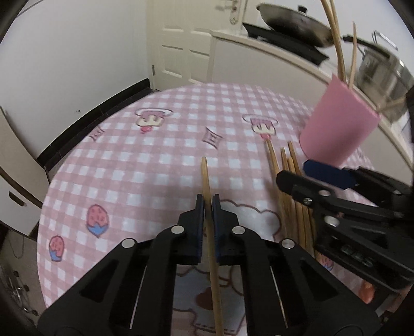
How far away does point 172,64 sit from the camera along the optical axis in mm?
1160

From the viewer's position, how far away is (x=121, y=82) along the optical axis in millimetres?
1217

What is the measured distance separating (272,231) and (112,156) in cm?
18.1

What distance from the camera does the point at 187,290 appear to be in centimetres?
9.1

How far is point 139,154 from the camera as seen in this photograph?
6.37 inches

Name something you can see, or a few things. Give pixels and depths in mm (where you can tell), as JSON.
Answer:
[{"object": "single wooden chopstick", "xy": [206, 178], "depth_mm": 138}, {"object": "pink checked tabletop", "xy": [129, 160], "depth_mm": 155}, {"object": "dark wok", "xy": [295, 23]}]

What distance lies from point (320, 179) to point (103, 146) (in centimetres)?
24.2

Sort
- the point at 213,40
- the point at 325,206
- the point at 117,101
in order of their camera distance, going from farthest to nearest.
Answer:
the point at 117,101
the point at 213,40
the point at 325,206

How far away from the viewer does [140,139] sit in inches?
6.85

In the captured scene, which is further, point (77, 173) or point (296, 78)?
point (296, 78)

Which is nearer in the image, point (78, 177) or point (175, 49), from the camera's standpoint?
point (78, 177)

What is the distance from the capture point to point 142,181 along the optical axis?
5.63 inches

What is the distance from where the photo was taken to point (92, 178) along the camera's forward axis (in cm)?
13.6

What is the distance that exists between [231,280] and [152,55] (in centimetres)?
162.6

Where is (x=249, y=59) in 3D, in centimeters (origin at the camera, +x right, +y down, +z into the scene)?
(11.8, -28.7, 38.1)

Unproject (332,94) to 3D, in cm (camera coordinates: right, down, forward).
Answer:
(13.9, -7.3, 12.7)

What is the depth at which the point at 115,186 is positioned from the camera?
0.445 ft

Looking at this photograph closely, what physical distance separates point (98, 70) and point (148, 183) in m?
1.388
